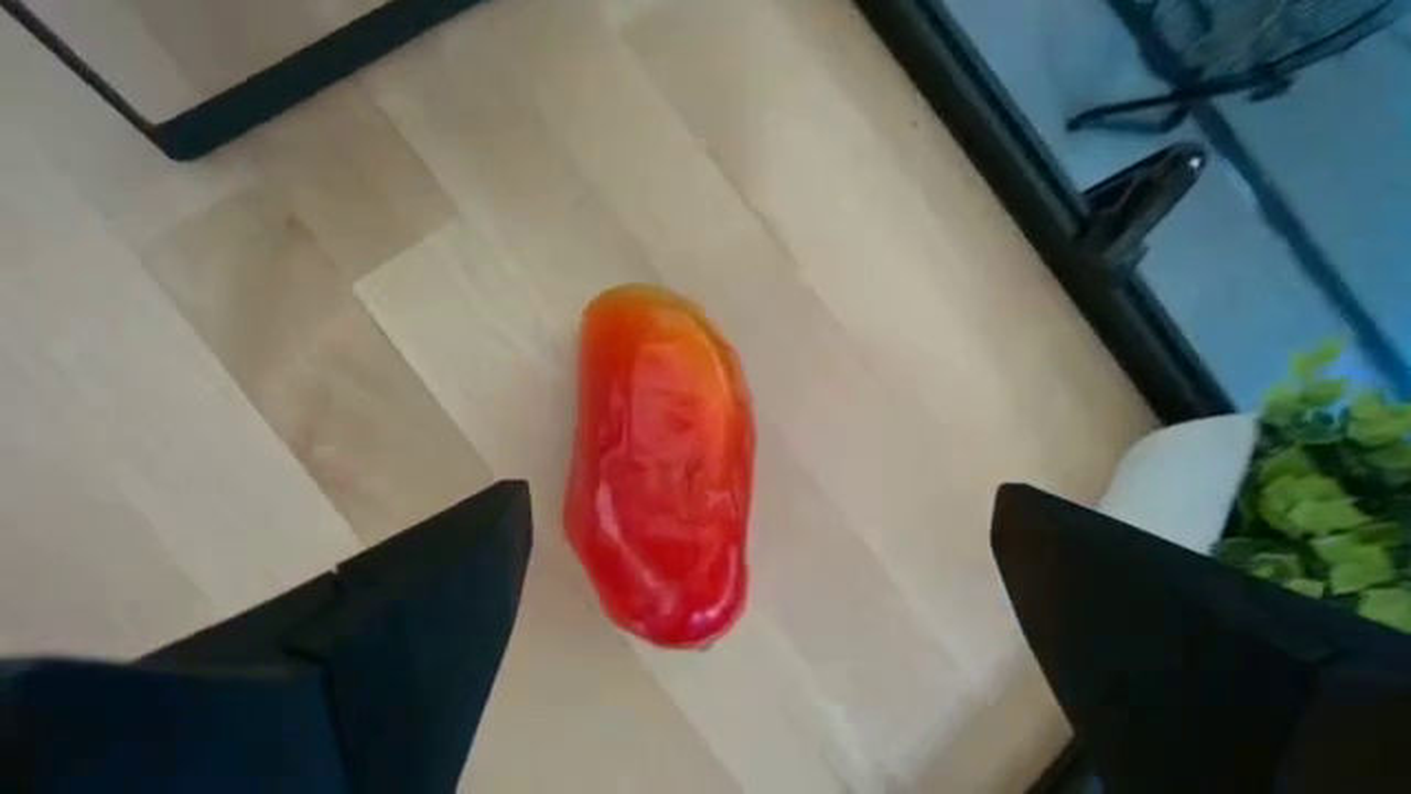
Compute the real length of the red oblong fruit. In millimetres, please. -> around 110 mm
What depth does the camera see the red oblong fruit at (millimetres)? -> around 215 mm
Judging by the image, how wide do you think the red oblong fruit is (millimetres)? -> around 58 mm
